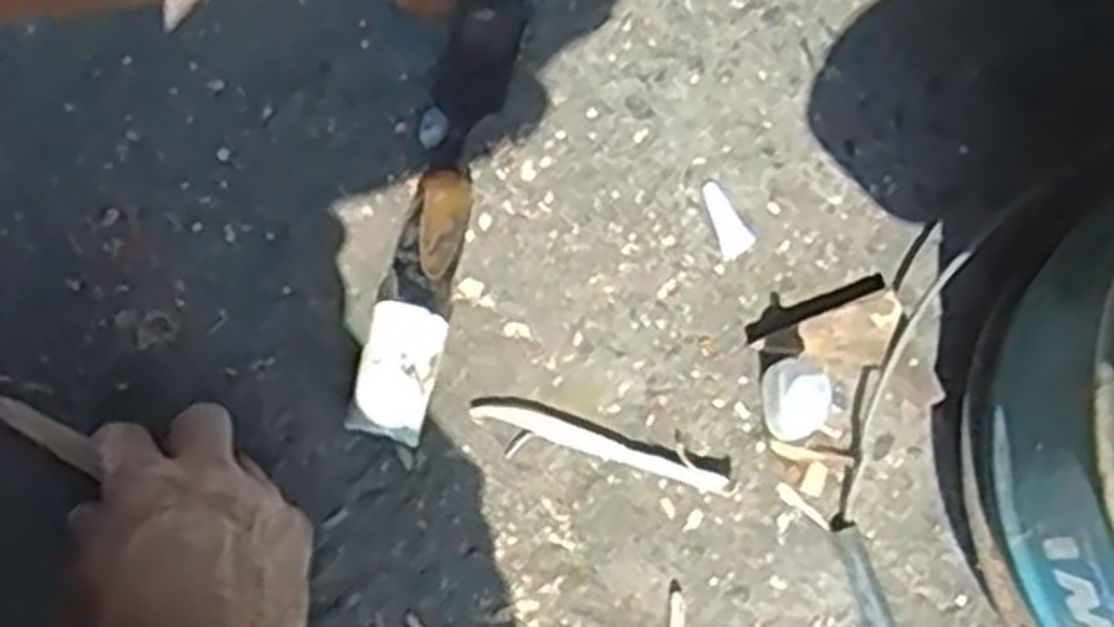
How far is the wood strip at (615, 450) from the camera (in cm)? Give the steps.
Opposite edges: (471, 402), (730, 478)
Physical size: about 12.1 cm
Apparent size = sqrt((730 - 471)^2 + (478 - 402)^2) = 270 px
Focal length: about 1190 px
Distance = focal length * physical size / apparent size = 1190 * 12.1 / 270 = 53.3 cm
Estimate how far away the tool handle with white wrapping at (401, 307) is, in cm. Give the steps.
Opposite edges: (452, 167), (380, 436)
Physical size: about 12.4 cm
Apparent size = sqrt((452 - 380)^2 + (436 - 167)^2) = 278 px
Distance = focal length * physical size / apparent size = 1190 * 12.4 / 278 = 53.1 cm
